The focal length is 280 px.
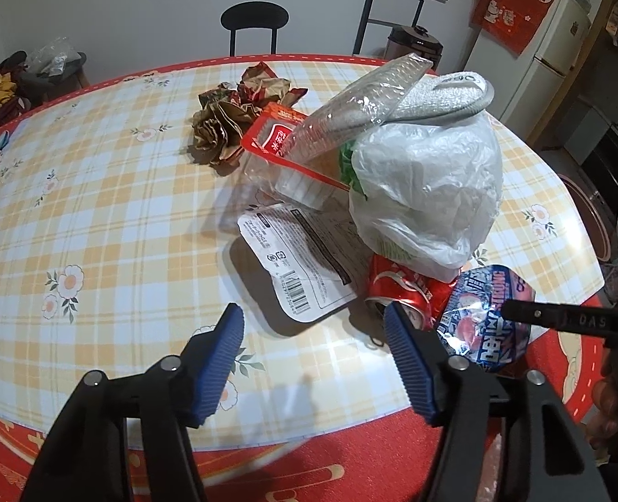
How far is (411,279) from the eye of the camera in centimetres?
19.5

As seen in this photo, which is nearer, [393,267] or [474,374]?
[474,374]

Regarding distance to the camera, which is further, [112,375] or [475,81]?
[112,375]

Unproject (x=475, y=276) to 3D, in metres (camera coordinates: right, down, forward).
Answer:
(0.162, 0.027, 0.240)

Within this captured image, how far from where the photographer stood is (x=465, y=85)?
150 millimetres

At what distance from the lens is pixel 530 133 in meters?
1.448

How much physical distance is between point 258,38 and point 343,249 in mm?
1311

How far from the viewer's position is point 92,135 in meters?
0.323

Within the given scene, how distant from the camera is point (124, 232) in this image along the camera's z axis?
25.1 cm

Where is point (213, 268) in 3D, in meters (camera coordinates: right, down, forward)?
(-0.087, 0.017, 0.246)

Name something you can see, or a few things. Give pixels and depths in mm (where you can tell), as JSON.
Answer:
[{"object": "round table", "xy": [85, 201], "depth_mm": 263}, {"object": "white labelled tray", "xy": [296, 256], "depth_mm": 220}, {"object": "black chair", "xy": [254, 22], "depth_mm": 761}, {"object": "red can", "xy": [401, 288], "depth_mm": 193}, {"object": "red-rimmed clear box", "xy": [272, 137]}, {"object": "fridge", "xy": [552, 45]}]

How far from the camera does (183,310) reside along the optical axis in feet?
0.733

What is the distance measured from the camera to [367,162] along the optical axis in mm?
160

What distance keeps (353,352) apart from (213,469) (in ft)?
0.504

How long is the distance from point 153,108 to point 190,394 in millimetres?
457

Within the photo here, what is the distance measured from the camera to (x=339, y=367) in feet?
0.708

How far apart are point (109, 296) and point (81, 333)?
0.162 ft

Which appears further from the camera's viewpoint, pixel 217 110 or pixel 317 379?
pixel 217 110
